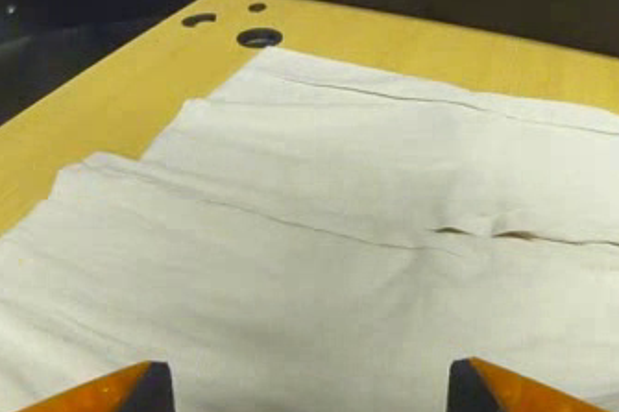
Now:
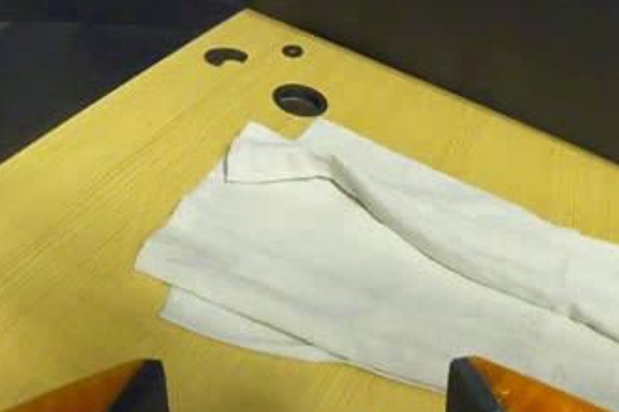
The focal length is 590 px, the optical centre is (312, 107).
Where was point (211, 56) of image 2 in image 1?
[187, 21]
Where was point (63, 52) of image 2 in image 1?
[83, 50]
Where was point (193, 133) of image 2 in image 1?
[165, 78]
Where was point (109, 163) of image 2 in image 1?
[103, 98]
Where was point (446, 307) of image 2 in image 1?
[367, 157]
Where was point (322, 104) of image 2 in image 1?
[278, 38]
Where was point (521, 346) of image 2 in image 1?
[438, 180]
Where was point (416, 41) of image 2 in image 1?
out of view
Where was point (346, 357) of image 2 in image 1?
[273, 195]
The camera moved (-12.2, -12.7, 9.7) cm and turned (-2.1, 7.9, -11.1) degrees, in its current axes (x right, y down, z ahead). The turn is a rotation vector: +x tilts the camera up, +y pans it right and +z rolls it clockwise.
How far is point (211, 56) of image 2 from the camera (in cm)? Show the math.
Match in image 1: (187, 21)
Lens distortion: too large to triangulate
Depth by eye: about 60.6 cm
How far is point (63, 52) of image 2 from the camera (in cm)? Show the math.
Match in image 1: (83, 50)
Lens distortion: too large to triangulate
Depth by eye: about 70.1 cm
